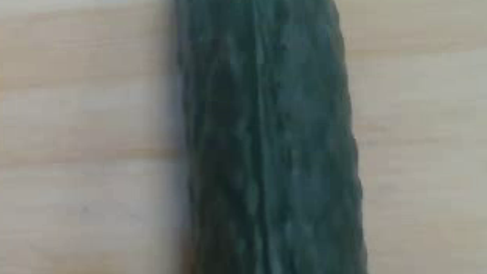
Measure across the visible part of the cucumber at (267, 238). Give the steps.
Real size ≈ 3.6 cm
Endpoints: (190, 243), (363, 233)
Apparent size = √((363 - 190)² + (243 - 233)²) = 173 px
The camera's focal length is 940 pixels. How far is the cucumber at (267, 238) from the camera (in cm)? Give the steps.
Depth = focal length · real size / apparent size = 940 · 3.6 / 173 = 19.6 cm
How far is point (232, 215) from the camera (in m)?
0.190
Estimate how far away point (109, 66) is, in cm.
26.1
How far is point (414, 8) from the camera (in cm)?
24.6
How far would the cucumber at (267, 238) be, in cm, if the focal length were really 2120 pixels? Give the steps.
Depth = focal length · real size / apparent size = 2120 · 3.6 / 173 = 44.1 cm
